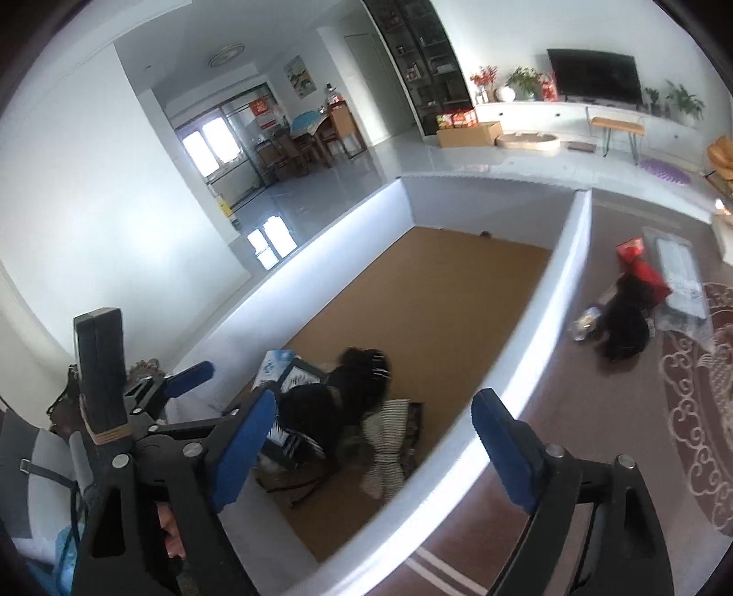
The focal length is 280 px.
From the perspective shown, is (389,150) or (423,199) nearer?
(423,199)

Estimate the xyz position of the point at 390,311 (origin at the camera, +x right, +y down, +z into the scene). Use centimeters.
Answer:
(2.3, -0.4, 34.6)

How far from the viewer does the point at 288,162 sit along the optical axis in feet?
13.589

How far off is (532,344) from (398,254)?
0.310 m

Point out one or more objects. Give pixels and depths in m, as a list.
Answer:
- black pouch (339,399): 0.225 m
- striped bow (385,440): 0.196 m

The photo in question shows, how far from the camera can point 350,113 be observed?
3.410m

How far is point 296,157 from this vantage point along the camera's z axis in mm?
3956

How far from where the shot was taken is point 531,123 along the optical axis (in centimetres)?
188.6

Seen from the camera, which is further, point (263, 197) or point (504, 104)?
point (263, 197)

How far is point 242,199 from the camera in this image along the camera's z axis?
4.468 m

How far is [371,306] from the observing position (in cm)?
36.7

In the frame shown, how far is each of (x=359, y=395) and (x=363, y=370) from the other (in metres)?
0.023

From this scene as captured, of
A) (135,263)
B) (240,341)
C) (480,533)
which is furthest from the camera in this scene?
(135,263)

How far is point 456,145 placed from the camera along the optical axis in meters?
2.401

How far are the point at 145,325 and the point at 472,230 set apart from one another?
2.060 m

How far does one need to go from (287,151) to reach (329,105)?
1053 mm

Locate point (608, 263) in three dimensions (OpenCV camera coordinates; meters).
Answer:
(0.300, -0.065, 0.260)

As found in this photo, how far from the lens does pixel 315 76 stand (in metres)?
3.243
